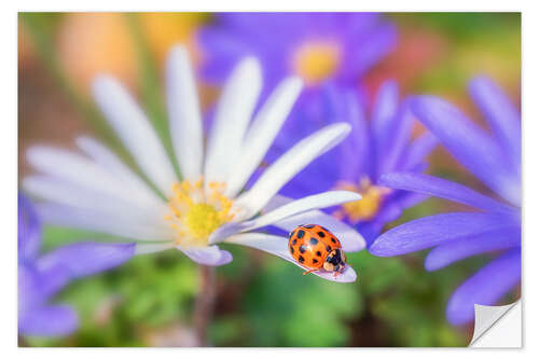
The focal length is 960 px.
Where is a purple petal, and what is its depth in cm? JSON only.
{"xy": [434, 232], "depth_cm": 9.6}
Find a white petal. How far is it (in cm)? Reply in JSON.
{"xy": [286, 212], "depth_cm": 9.8}
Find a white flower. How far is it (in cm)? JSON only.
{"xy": [198, 166], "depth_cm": 10.8}
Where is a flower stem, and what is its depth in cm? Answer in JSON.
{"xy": [205, 303], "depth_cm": 10.8}
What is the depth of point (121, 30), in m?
0.116
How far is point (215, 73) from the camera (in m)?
0.117
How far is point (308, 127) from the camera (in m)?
0.109
